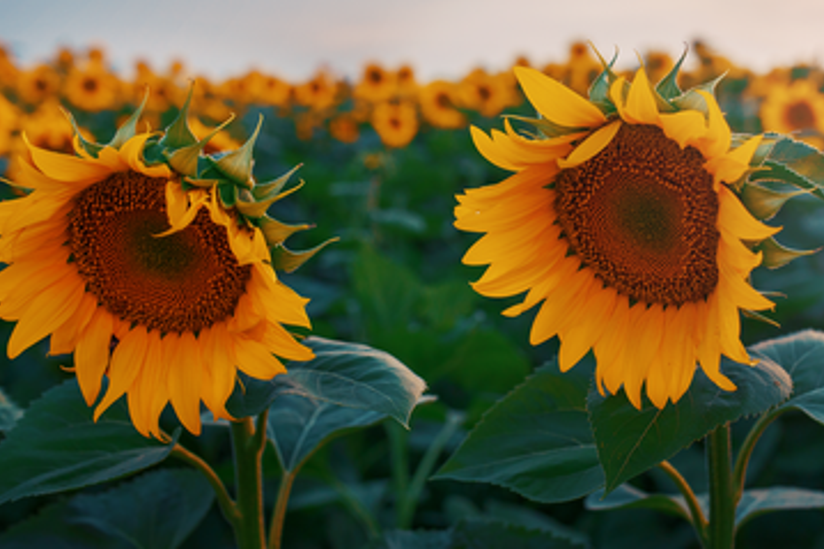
### Would you say the flower disc located at column 643, row 217 lies more than 40 centimetres from where the camera is? Yes or no?
yes

### Straight-line distance, the yellow petal located at column 125, row 366 to the green leaf located at column 58, row 453? Reply in plain English.
Straight-line distance, the yellow petal located at column 125, row 366 to the green leaf located at column 58, row 453: 6.8 centimetres.

### How far is the dark brown center located at column 152, row 260 from where the picture was taken? Answer in a sentence.
The distance from the camera to the dark brown center located at column 152, row 260 is 55.2 centimetres.

